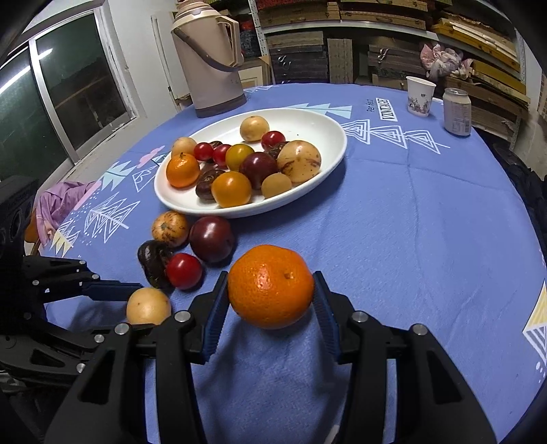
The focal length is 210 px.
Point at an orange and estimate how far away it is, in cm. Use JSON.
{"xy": [270, 285], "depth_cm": 9.7}
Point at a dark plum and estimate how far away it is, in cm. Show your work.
Position in the image: (211, 238)
Edges: (206, 263), (218, 216)
Apparent size = √((218 − 206)² + (263 − 216)²) = 49 px
Actual size ≈ 4.0 cm
Distance from the camera = focal length × actual size / apparent size = 210 × 4.0 / 49 = 17.1 cm
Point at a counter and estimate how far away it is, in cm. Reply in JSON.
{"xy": [410, 222], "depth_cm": 16.9}
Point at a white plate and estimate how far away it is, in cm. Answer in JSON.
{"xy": [328, 126], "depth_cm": 26.6}
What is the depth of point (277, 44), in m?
1.040
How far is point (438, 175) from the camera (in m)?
0.202
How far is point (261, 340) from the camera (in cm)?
13.0
